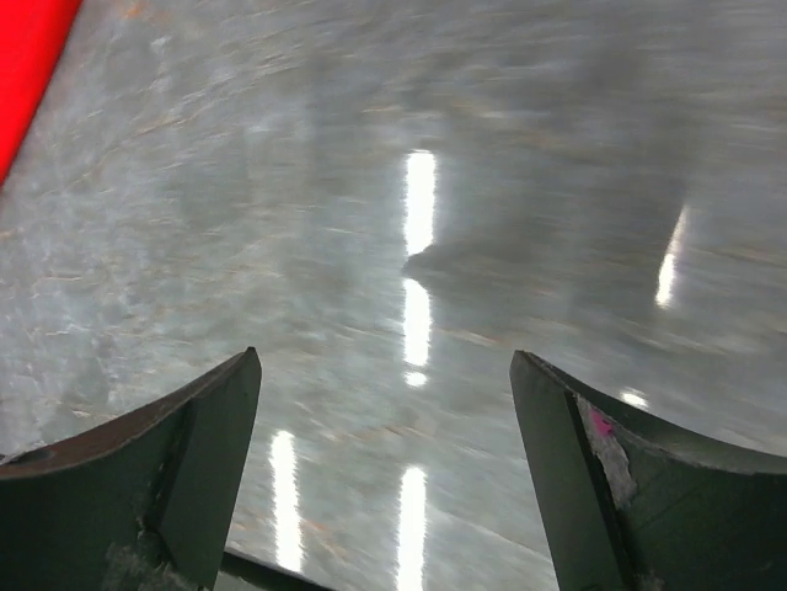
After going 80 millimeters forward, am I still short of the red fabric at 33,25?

Yes

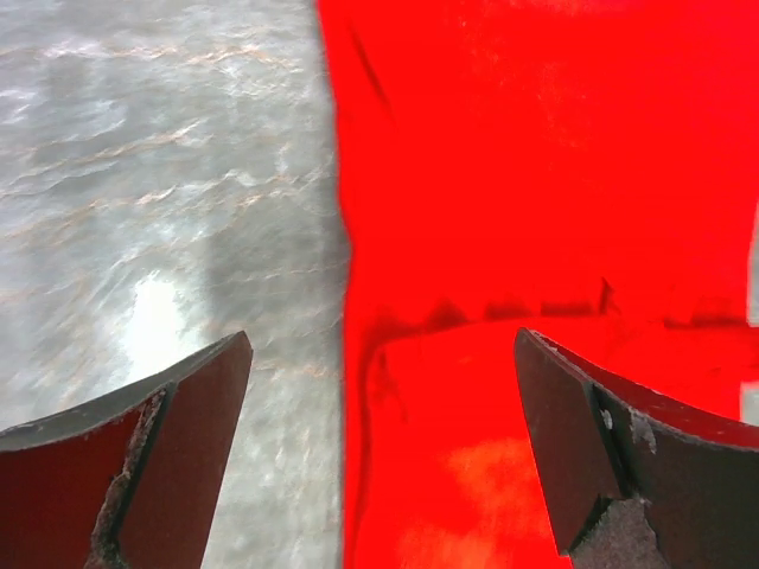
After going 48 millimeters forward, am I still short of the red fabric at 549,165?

Yes

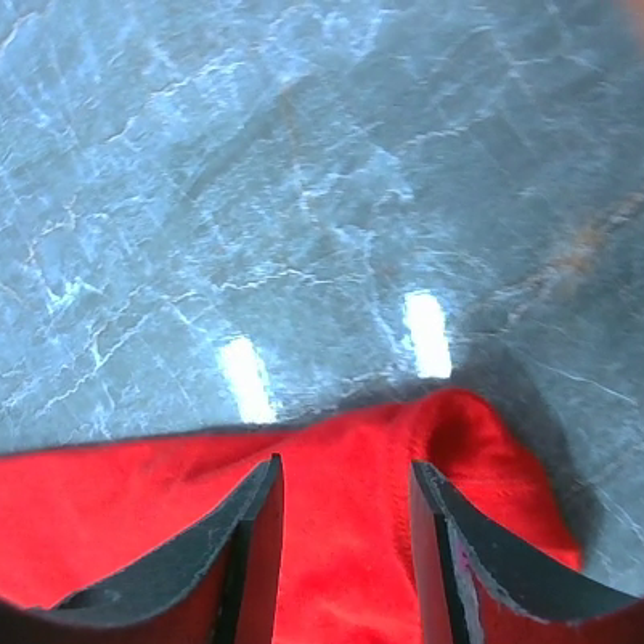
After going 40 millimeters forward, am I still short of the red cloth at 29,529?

Yes

